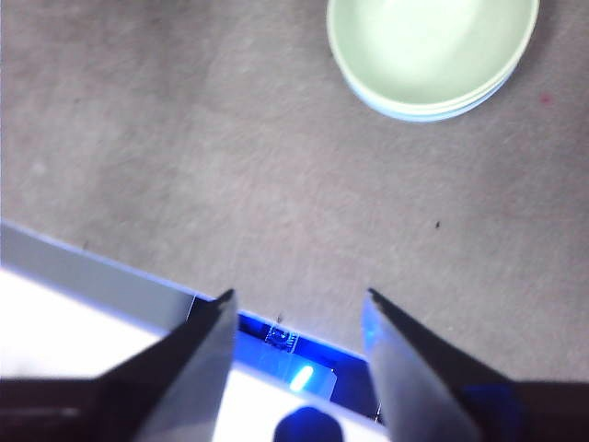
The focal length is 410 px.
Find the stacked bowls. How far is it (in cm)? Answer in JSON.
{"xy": [432, 54], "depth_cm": 35.5}
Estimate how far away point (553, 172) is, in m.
0.333
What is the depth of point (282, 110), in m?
0.391
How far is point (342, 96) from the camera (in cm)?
37.9
